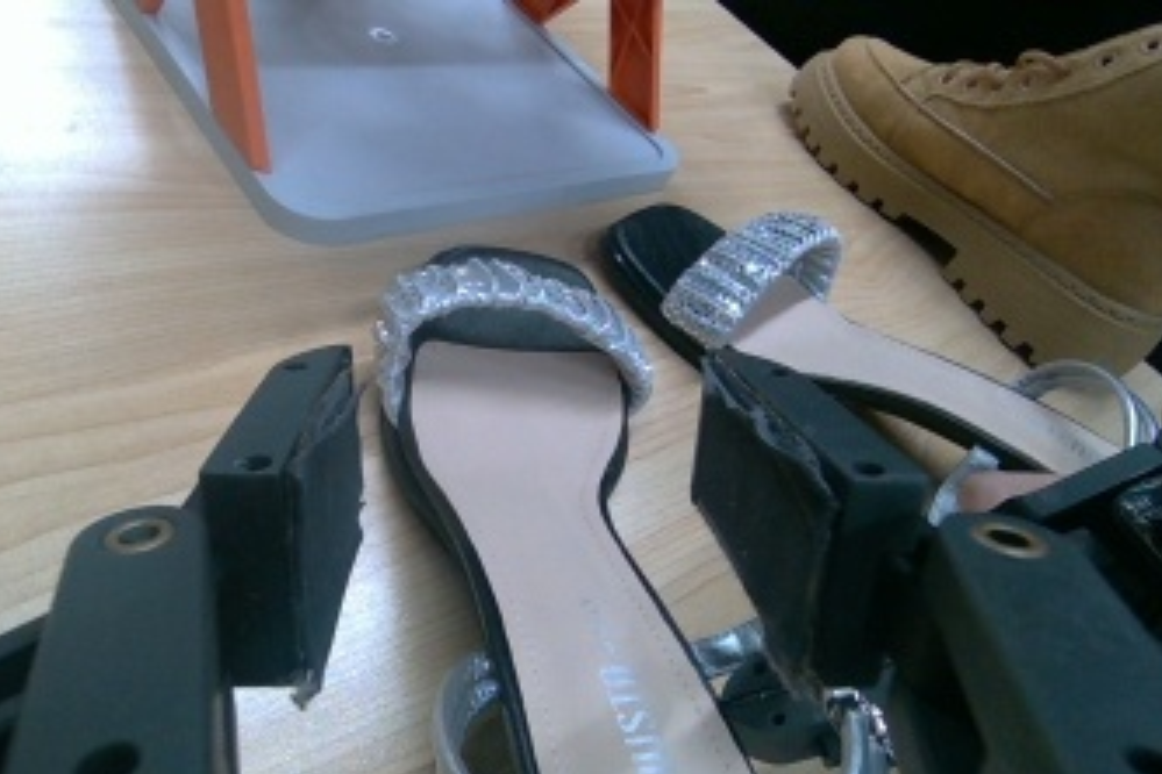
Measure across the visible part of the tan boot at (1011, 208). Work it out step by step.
Real size ≈ 15.5 cm
Edges: (1005, 67), (1018, 346)
Size in pixels = √((1018 − 1005)² + (346 − 67)²) = 279 px
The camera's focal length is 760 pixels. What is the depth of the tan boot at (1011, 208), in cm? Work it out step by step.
Distance from the camera = focal length × real size / size in pixels = 760 × 15.5 / 279 = 42.2 cm
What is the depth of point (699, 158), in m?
0.448
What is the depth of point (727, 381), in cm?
10.5
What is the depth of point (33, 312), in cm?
22.5
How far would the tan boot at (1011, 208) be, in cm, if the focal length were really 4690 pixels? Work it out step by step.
Distance from the camera = focal length × real size / size in pixels = 4690 × 15.5 / 279 = 260.6 cm
